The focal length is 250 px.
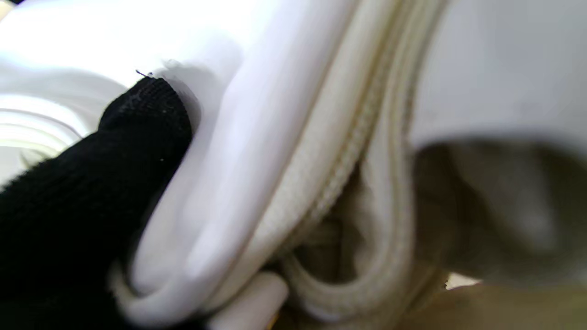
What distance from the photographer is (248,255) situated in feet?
0.193
